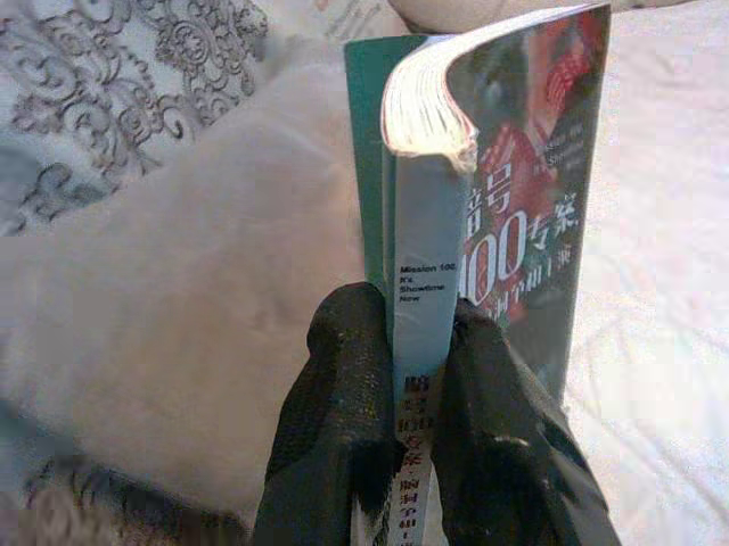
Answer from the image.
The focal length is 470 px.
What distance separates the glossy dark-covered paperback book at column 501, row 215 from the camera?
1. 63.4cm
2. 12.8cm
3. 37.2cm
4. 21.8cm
2
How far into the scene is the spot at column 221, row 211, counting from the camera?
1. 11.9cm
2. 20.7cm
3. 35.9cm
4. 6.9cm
2
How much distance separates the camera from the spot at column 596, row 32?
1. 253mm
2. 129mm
2
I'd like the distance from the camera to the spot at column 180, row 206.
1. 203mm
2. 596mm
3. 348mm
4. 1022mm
1
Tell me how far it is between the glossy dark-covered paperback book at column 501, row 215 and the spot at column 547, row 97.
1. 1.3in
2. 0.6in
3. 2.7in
1
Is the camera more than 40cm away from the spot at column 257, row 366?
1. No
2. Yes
1
